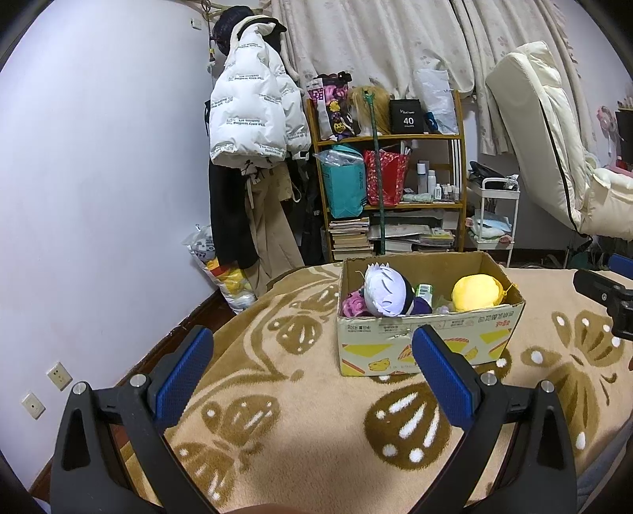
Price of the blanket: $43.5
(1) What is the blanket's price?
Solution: $43.5
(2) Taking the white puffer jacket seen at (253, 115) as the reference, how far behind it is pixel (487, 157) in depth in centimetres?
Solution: 29.2
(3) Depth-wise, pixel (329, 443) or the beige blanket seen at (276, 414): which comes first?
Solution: pixel (329, 443)
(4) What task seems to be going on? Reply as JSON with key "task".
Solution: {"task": "picking up or placing items in a cardboard box on a bed"}
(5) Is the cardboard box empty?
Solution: No, it holds several items.
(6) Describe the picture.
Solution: Two black gripper arms with blue pads face an open cardboard box of colourful items on a beige patterned blanket, with a shelf, hanging clothes and a white chair behind.
